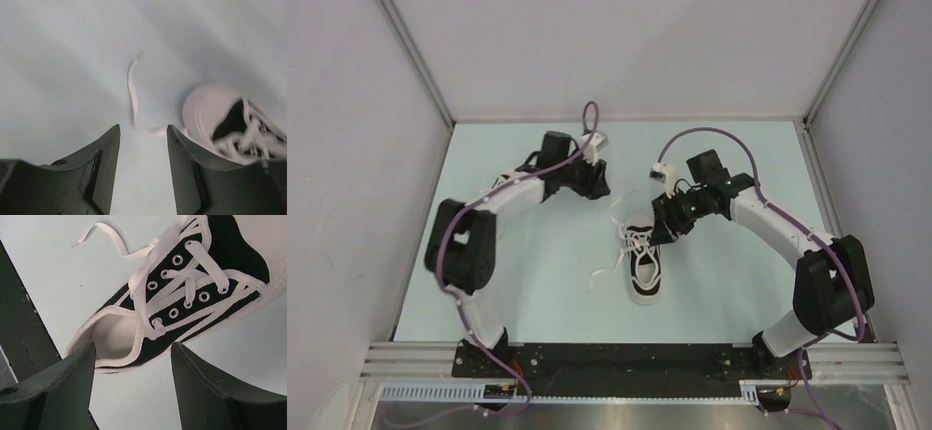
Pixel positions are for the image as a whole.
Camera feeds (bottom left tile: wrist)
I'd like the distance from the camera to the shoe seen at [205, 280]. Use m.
Close to 0.195 m.

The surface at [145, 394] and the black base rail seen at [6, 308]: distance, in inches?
~11.0 in

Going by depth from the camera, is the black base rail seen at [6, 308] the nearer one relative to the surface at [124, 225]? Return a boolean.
False

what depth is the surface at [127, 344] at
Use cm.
Approximately 25.7 cm.

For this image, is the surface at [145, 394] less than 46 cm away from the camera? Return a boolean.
True

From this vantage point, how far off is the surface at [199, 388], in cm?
Close to 8.5 cm.

